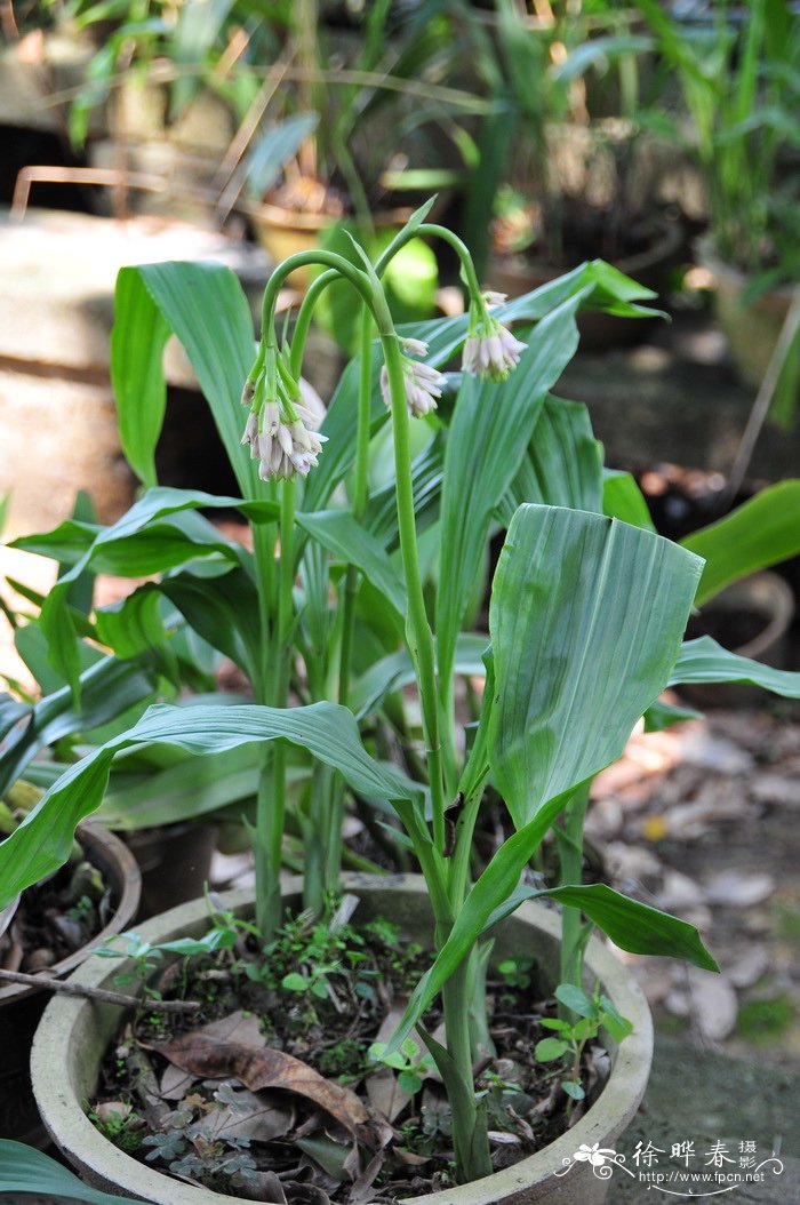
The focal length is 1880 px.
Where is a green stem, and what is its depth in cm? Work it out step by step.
Position in the image: (414, 583)
Endpoints: (388, 337), (442, 851)
Size in the image = √((442 − 388)² + (851 − 337)²) = 517 px
Real size ≈ 25.4 cm
Depth = focal length × real size / size in the image = 1880 × 25.4 / 517 = 92.4 cm
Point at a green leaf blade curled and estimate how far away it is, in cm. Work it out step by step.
Position in the image: (578, 645)
Endpoints: (520, 826), (615, 521)
Size in the image = √((615 − 520)² + (826 − 521)²) = 319 px
Real size ≈ 14.6 cm
Depth = focal length × real size / size in the image = 1880 × 14.6 / 319 = 86.0 cm
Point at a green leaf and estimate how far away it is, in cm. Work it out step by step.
Position in the image: (490, 461)
Endpoints: (440, 670), (570, 297)
Size in the image = √((570 − 440)² + (670 − 297)²) = 395 px
Real size ≈ 21.3 cm
Depth = focal length × real size / size in the image = 1880 × 21.3 / 395 = 101.4 cm
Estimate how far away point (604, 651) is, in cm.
85.2
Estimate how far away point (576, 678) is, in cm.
85.6
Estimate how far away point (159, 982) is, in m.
1.084
